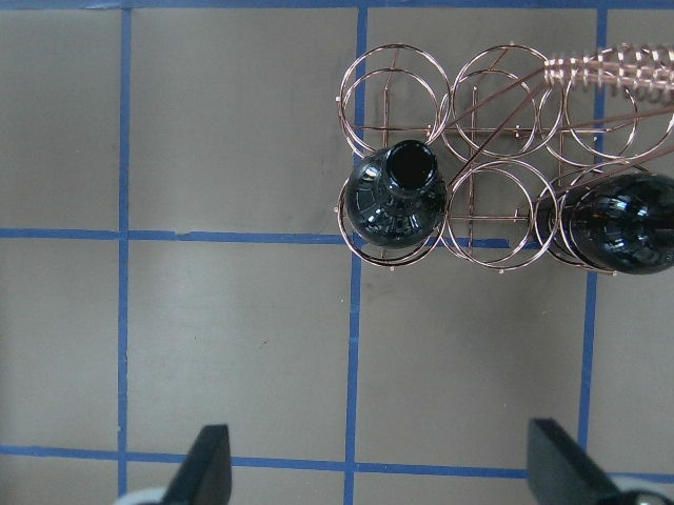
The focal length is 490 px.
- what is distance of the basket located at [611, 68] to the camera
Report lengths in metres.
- 0.171 m or so.
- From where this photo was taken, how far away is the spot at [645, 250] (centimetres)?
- Looks like 31.5 cm.
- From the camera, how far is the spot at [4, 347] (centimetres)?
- The camera is 52.1 cm from the spot at [4, 347].
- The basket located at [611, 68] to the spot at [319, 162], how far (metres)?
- About 0.346 m, straight-line.
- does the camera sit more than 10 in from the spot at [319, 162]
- yes
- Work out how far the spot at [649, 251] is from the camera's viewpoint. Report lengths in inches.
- Roughly 12.4 in.
